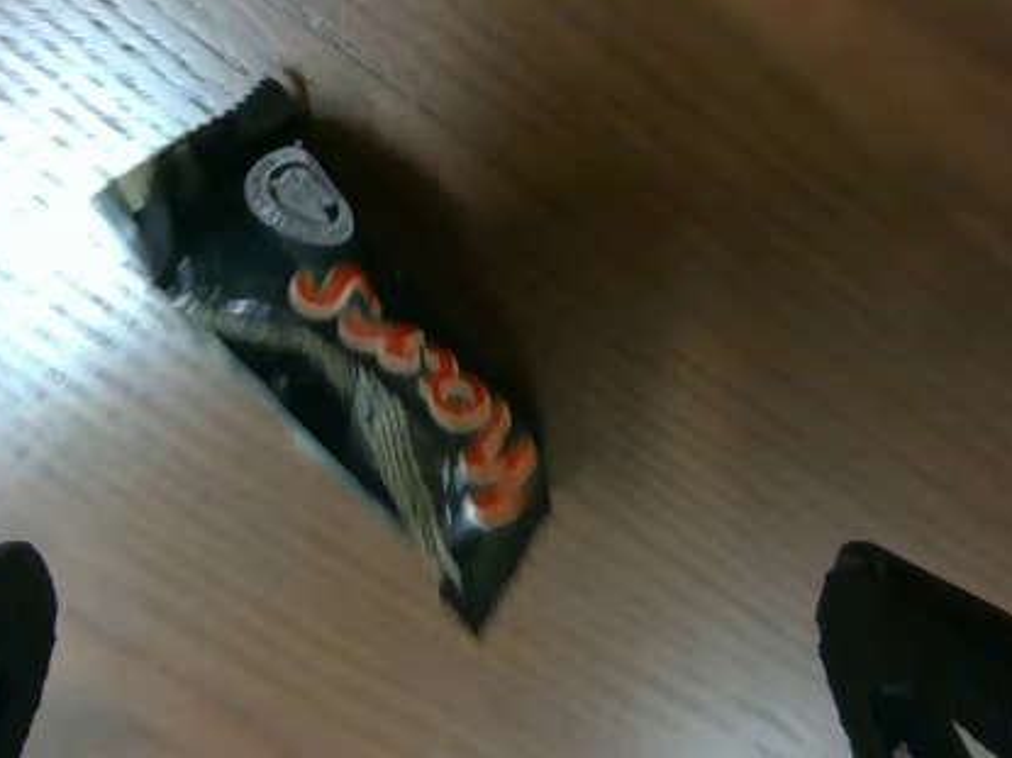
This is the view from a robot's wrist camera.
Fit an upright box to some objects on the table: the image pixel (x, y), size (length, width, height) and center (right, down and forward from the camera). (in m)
1. black candy wrapper: [237, 220]; [0.078, 0.028, 0.027]; [-0.021, -0.004, 0.115] m

